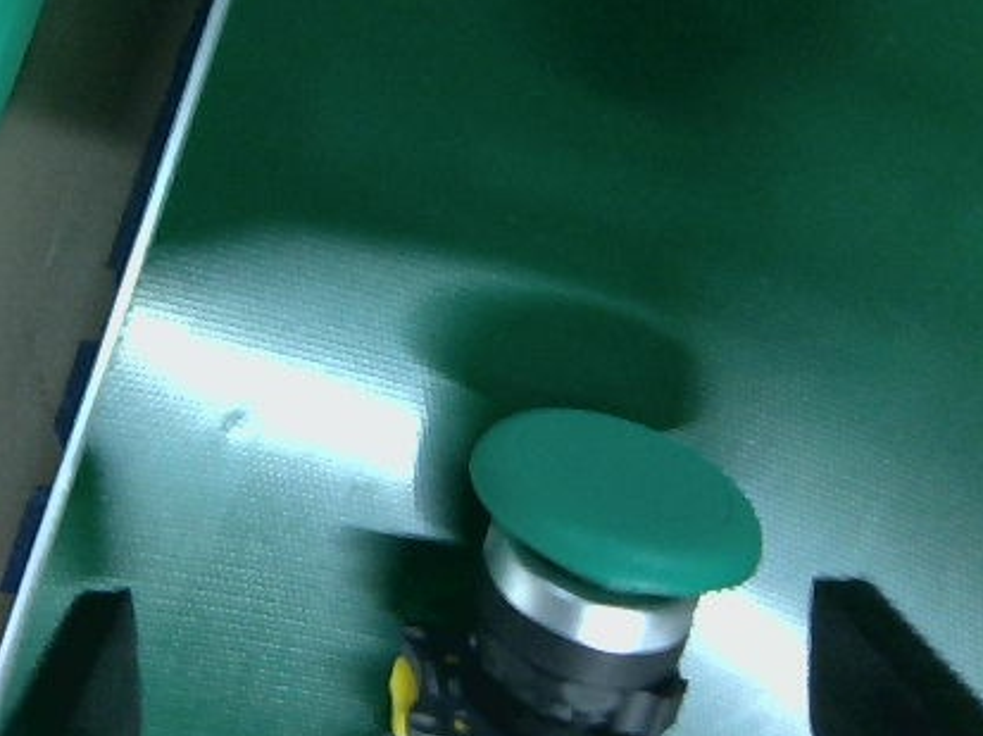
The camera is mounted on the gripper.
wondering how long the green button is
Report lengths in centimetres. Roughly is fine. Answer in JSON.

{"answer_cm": 4}

